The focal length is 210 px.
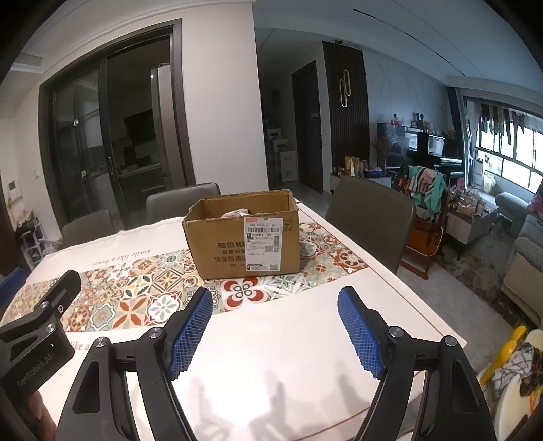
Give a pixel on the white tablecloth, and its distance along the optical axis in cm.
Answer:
(271, 339), 31.7 cm

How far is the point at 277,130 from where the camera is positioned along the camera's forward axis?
388.2 cm

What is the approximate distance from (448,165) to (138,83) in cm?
564.6

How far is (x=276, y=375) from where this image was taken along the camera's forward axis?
25.7cm

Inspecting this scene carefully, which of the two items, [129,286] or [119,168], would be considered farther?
[119,168]

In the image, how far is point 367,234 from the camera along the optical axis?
59.4 cm

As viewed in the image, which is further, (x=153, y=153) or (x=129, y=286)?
(x=153, y=153)

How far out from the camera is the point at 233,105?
54.11 inches

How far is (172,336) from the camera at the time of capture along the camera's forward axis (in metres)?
0.07

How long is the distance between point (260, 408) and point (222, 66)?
1.86 metres

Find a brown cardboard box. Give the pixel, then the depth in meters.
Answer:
(243, 241), 0.415 meters

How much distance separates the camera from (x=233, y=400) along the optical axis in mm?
220

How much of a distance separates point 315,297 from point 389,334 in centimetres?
33.8

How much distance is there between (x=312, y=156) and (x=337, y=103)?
1064 millimetres

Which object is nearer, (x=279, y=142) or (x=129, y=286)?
(x=129, y=286)

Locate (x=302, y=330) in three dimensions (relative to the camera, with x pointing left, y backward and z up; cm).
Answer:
(-4.7, -32.8, -16.5)

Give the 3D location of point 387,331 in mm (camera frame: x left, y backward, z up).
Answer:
(-46, -71, -40)

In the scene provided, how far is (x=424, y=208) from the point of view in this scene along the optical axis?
119.1 cm

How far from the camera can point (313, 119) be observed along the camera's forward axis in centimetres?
286.5
